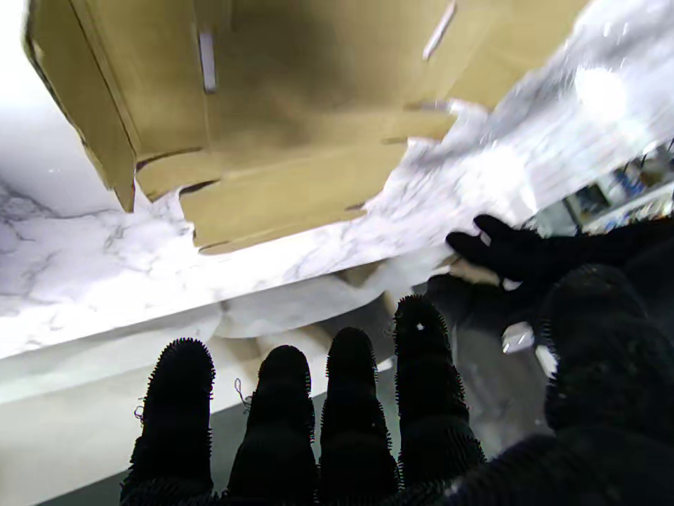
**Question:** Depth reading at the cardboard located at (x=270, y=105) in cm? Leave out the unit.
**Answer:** 17.9

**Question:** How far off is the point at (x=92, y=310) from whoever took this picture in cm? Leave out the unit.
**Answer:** 34.2

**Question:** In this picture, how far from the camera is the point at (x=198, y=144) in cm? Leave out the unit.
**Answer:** 18.5

